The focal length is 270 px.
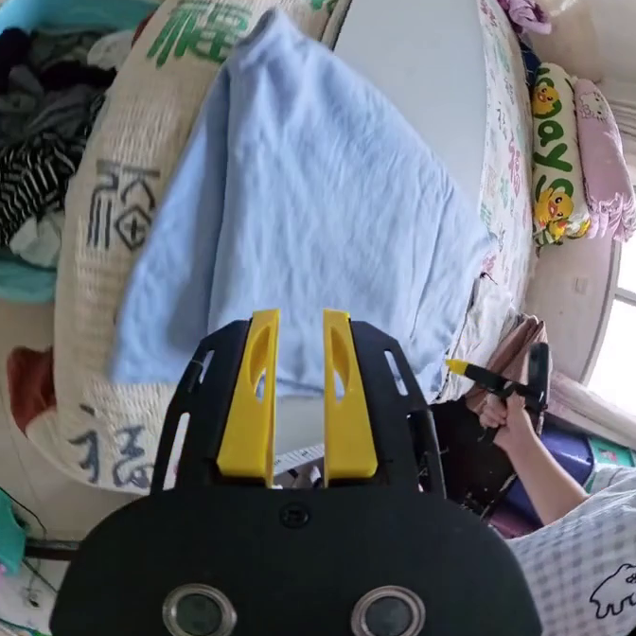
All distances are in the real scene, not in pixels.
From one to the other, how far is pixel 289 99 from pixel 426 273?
0.285 metres

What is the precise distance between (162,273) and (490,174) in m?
0.774

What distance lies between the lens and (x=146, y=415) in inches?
8.18

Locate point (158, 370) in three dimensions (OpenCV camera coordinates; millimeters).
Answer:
(-133, 46, 196)

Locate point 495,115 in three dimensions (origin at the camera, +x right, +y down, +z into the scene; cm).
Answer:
(53.8, -58.1, 53.8)

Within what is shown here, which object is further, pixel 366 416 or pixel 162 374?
pixel 162 374

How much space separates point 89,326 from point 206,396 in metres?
0.183

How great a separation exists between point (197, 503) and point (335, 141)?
11.05 inches

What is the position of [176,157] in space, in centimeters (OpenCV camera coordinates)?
(-11.3, -12.9, 17.0)

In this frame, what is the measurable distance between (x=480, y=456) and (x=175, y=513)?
4.763ft

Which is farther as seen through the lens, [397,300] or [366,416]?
[397,300]

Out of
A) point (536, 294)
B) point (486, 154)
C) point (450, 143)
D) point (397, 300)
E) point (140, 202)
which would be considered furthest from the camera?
point (536, 294)

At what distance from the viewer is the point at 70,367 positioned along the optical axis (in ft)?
0.564

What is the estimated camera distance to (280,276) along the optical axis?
0.230 metres

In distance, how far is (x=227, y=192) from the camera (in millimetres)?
188

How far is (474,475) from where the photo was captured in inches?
42.27

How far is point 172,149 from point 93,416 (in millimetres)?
251

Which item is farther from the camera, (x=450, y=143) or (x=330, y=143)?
(x=450, y=143)

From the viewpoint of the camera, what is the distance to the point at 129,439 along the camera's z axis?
20.2 cm

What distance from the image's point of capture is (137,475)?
0.210 meters

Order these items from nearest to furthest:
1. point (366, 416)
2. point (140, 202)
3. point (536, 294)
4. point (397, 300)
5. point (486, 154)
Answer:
point (366, 416), point (140, 202), point (397, 300), point (486, 154), point (536, 294)

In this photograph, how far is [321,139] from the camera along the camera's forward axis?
0.215 m

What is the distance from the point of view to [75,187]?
0.153 m
